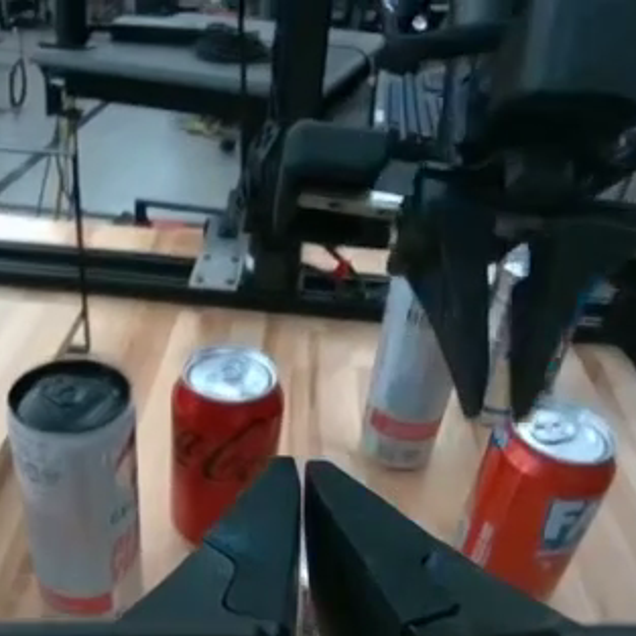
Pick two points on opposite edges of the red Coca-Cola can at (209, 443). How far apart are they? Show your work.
True span ≈ 6.0 cm
Edges: (172, 443), (276, 445)
Span in the image = √((276 - 172)² + (445 - 443)²) = 104 px
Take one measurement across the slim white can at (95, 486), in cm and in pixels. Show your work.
True span ≈ 5.2 cm
Edges: (23, 490), (137, 485)
Span in the image = √((137 - 23)² + (490 - 485)²) = 114 px
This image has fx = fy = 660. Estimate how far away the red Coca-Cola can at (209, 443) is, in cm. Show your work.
Depth = focal length × true span / span in the image = 660 × 6.0 / 104 = 38.1 cm
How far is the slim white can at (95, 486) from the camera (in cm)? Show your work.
Depth = focal length × true span / span in the image = 660 × 5.2 / 114 = 30.1 cm
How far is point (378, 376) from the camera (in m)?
0.471
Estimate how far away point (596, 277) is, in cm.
24.2
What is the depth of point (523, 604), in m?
0.060
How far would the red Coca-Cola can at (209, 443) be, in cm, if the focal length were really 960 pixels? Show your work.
Depth = focal length × true span / span in the image = 960 × 6.0 / 104 = 55.4 cm
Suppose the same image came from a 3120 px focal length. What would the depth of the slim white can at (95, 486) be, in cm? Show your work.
Depth = focal length × true span / span in the image = 3120 × 5.2 / 114 = 142.3 cm
